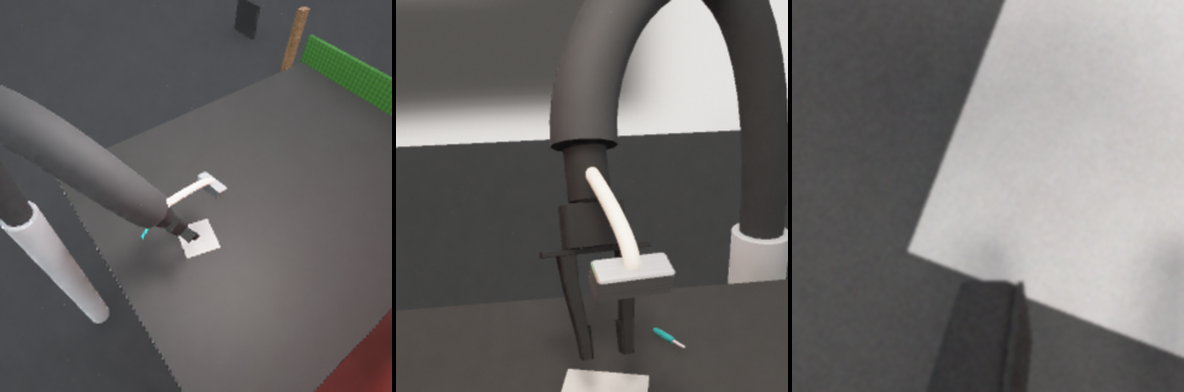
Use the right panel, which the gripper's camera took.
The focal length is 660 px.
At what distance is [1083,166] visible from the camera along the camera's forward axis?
0.485ft

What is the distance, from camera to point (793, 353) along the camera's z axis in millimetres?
182

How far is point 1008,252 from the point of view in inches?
6.18

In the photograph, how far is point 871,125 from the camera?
0.159 meters

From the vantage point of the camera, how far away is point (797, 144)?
0.163 m
